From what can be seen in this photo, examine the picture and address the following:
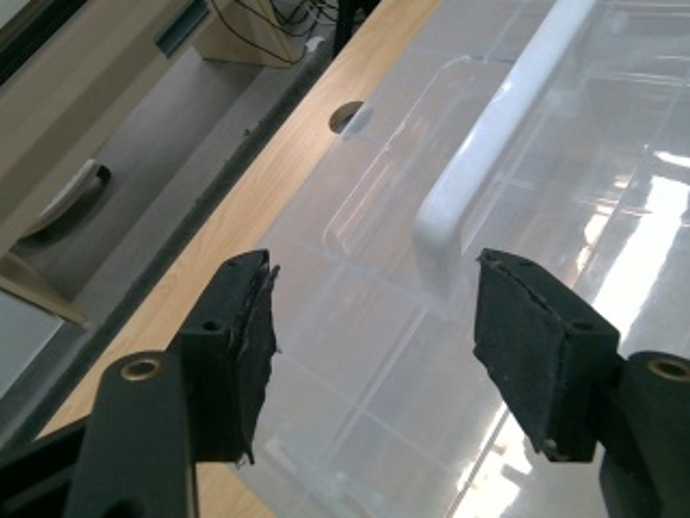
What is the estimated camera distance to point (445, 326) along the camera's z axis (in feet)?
1.18

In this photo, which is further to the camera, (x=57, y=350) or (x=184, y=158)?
(x=184, y=158)

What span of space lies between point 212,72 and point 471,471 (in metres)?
2.00

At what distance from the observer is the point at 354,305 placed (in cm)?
39.9

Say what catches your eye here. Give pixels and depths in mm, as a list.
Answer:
- handle [503,134]: 148 mm

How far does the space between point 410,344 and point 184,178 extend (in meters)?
1.47

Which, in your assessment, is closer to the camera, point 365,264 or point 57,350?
point 365,264

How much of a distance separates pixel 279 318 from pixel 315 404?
0.09 metres

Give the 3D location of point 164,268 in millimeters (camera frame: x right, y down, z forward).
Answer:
(-565, 31, 1444)

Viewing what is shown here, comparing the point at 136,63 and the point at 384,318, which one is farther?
the point at 136,63

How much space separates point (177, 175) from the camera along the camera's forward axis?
1.67 meters

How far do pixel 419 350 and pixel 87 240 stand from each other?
5.463 feet

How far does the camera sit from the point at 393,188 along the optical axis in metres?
0.45

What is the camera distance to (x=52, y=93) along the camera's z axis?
1.19 metres

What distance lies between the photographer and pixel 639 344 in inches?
11.97

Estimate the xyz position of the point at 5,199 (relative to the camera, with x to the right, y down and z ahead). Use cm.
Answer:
(-89.5, -15.6, 118.9)

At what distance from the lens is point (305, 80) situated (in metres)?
1.67

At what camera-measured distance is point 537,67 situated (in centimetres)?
16.1
